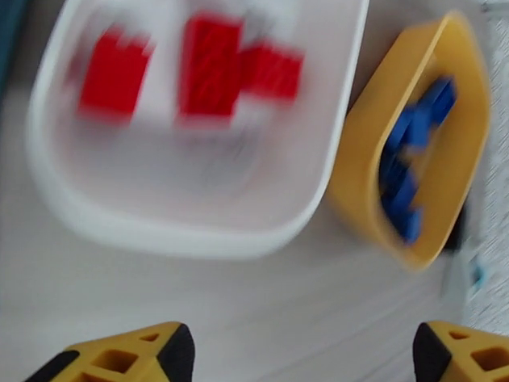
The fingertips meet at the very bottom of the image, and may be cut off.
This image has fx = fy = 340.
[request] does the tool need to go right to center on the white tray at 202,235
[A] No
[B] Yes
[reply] A
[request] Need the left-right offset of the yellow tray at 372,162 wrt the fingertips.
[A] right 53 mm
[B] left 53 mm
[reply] A
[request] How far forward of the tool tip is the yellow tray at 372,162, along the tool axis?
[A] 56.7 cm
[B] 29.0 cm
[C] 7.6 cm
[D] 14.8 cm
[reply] D
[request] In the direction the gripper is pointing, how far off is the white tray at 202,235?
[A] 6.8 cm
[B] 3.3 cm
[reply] A
